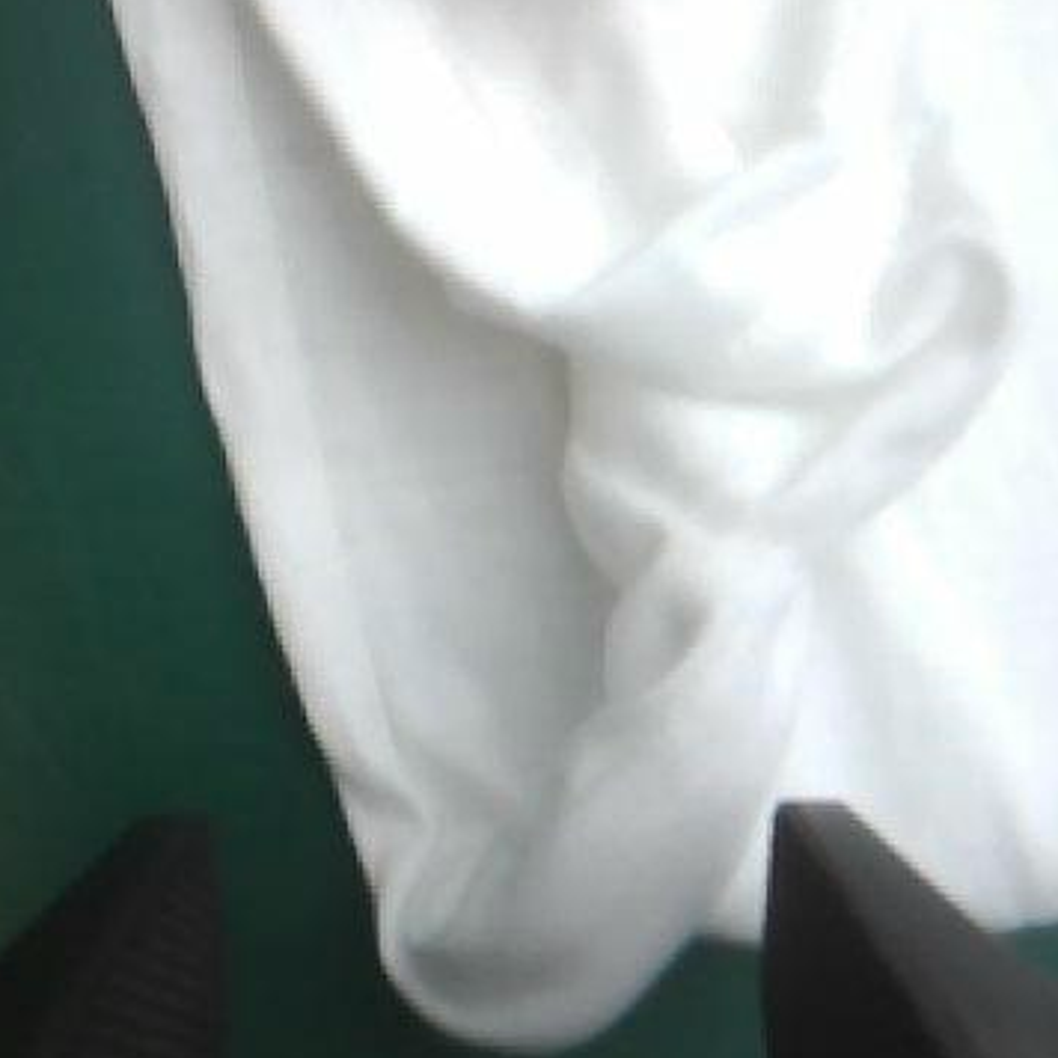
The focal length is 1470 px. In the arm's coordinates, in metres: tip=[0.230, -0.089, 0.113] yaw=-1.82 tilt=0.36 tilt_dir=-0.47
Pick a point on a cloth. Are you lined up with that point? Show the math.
Cloth: at (800, 340)
Going straight down, the gripper lands at: (465, 816)
Gap right in the picture ≈ 0.039 m
Gap up in the picture ≈ 0.051 m
Picture right, in the arm's axes = (cos(yaw), sin(yaw)) = (cos(-1.82), sin(-1.82)) = (-0.247, -0.969)
Picture up, in the arm's axes = (-sin(yaw), cos(yaw)) = (0.969, -0.247)
Move = gap right * picture right + gap up * picture up = 0.039 * (-0.247, -0.969) + 0.051 * (0.969, -0.247) = (0.040, -0.050) m
New position = tip + move = (0.230, -0.089) + (0.040, -0.050) = (0.270, -0.139) m
Length of the move = sqrt(0.040^2 + (-0.050)^2) = 0.064 m
Lined up (within 0.02 m)? 0.064 >= 0.02, so no
